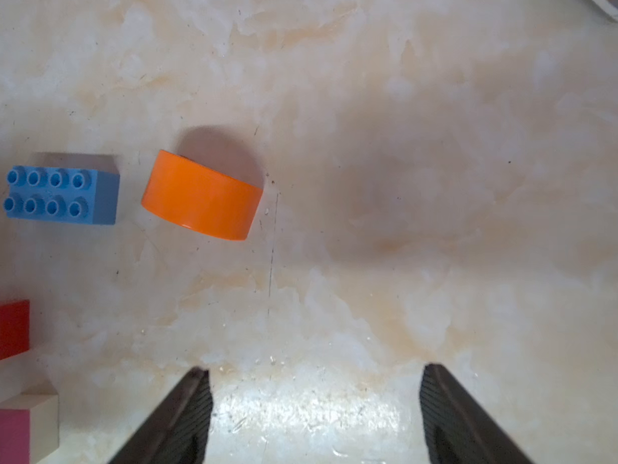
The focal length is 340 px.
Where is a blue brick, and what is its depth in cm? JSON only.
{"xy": [49, 194], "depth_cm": 21.3}
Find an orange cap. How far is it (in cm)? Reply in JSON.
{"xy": [210, 203], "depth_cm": 18.2}
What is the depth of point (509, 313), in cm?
18.3
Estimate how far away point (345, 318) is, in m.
0.197
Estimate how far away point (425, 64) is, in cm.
20.0
